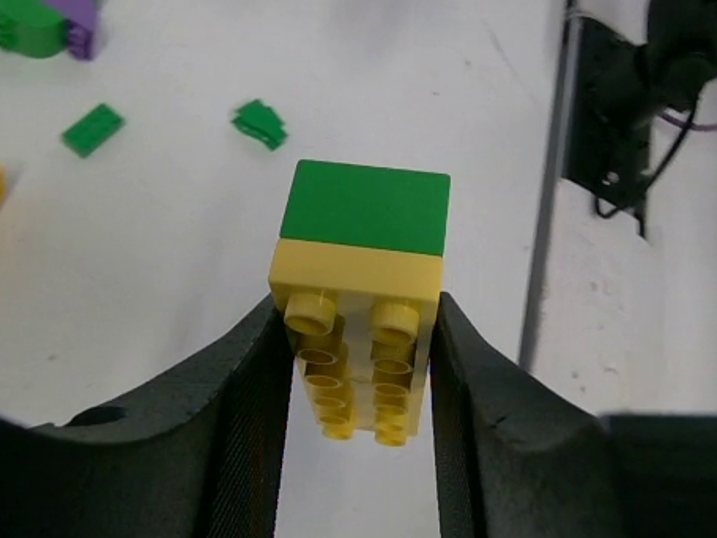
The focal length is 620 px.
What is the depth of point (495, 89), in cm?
53.0
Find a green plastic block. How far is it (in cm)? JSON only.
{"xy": [366, 207], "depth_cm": 12.1}
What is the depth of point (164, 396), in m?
0.083
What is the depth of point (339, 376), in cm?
14.1
